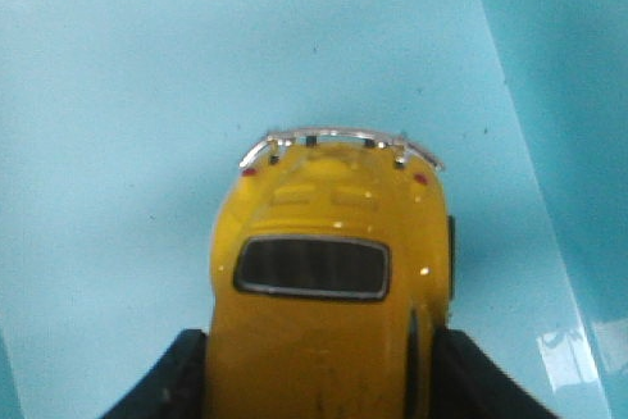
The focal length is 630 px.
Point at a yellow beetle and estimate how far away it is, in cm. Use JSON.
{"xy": [330, 268], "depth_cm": 9.8}
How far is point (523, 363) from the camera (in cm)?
23.3
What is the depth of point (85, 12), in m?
0.249
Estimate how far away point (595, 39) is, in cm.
18.8
